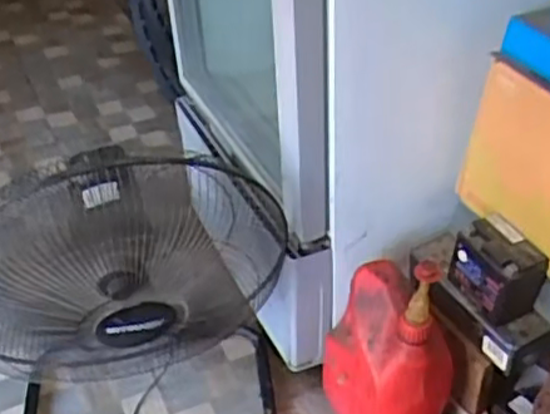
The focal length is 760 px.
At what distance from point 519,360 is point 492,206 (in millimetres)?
219

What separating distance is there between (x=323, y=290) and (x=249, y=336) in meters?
0.24

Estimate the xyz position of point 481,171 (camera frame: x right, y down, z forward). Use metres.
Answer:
(0.291, -0.050, 1.073)

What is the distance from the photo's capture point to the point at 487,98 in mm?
1026

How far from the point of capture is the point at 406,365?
1.05m

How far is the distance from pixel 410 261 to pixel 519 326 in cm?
23.3

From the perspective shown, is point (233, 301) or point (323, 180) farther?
point (233, 301)

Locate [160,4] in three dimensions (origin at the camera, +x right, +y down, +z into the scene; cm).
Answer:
(-31.7, -56.1, 214.9)

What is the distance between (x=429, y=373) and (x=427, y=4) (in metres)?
0.50

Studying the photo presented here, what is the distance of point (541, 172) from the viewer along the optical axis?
99.6 centimetres

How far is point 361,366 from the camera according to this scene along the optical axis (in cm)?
109.3

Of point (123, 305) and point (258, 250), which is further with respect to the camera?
point (258, 250)

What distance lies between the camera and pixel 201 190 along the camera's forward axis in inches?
41.50

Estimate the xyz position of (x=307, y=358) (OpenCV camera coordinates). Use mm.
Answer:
(57, 262, 1309)

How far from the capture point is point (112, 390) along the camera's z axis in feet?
4.22

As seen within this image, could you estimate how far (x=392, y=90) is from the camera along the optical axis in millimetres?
1159

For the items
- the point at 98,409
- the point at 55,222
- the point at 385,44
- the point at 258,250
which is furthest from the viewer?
the point at 98,409

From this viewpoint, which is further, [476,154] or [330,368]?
[330,368]

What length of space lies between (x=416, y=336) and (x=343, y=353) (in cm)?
19.4

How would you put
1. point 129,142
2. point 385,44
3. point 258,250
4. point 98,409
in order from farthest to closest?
point 129,142 → point 98,409 → point 258,250 → point 385,44

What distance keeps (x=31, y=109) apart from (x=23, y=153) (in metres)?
0.21

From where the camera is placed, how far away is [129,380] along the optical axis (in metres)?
1.27

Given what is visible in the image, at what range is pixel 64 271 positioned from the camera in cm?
93.2
